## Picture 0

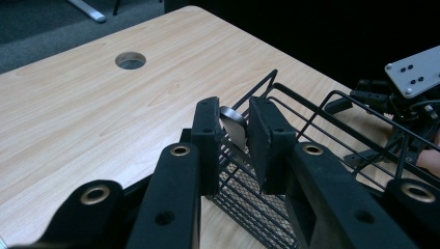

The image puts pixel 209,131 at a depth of 83 mm.
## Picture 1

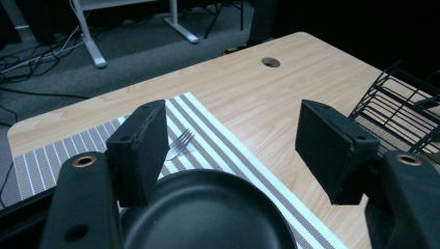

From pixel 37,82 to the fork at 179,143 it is 1547 mm.
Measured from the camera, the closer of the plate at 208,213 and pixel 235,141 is the plate at 208,213.
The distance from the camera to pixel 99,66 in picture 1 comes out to 1560 mm.
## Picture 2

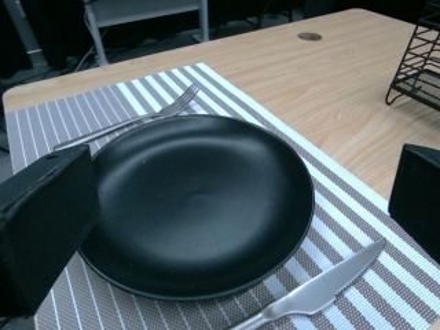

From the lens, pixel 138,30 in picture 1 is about 1997 mm away.
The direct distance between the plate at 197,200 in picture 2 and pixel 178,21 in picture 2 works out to 2373 mm.
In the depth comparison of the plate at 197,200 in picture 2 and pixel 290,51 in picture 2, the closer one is the plate at 197,200 in picture 2.
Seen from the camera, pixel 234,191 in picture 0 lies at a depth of 255 mm.
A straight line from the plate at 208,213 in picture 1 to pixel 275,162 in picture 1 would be 141 mm long.
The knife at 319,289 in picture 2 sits 217 mm from the camera.
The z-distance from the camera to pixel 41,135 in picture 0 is 270 mm.
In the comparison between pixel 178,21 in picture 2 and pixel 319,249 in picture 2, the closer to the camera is pixel 319,249 in picture 2.
